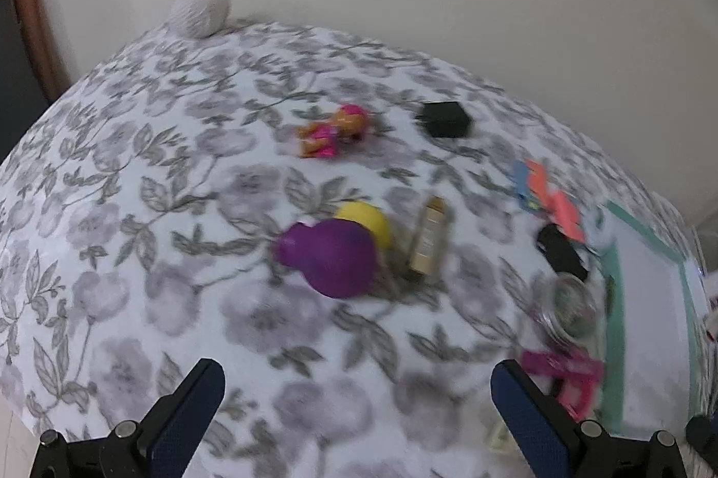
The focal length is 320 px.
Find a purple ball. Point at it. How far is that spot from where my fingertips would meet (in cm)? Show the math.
Where the fingertips would meet: at (355, 353), depth ≈ 13.1 cm
Purple ball: at (335, 253), depth ≈ 20.1 cm
Forward = object depth - fingertip depth = 20.1 - 13.1 = 7.0 cm
Right of the fingertips ≈ -1.3 cm
Down from the fingertips ≈ -4.6 cm
Straight-line distance = √(forward² + right² + down²) = √(7.0² + (-1.3)² + (-4.6)²) = 8.5 cm
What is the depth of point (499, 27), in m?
0.358
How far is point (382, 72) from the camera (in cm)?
38.5
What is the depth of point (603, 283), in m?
0.286
